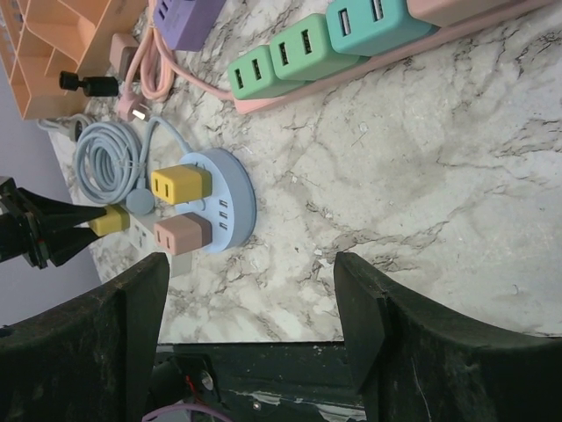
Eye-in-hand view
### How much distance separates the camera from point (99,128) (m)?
0.519 m from the camera.

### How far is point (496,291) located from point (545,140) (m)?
The distance is about 0.096 m.

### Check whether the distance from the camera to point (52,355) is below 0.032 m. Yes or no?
no

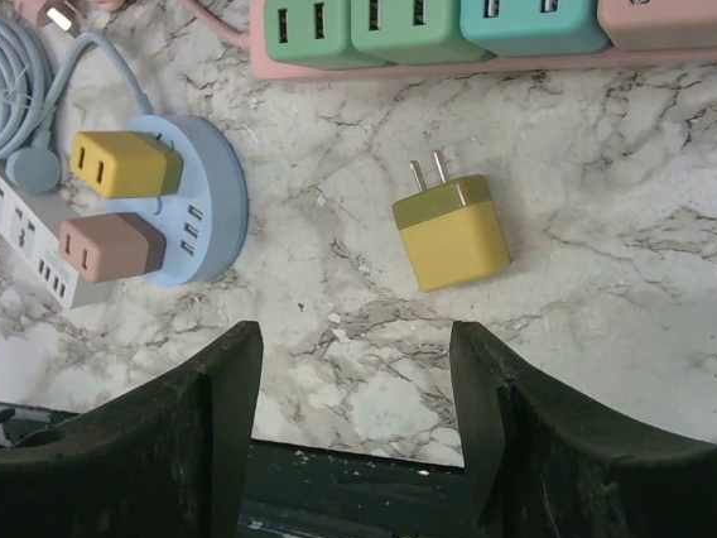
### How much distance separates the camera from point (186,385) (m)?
0.098 m from the camera.

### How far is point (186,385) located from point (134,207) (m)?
The distance is about 0.291 m.

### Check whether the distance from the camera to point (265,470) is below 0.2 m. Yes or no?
no

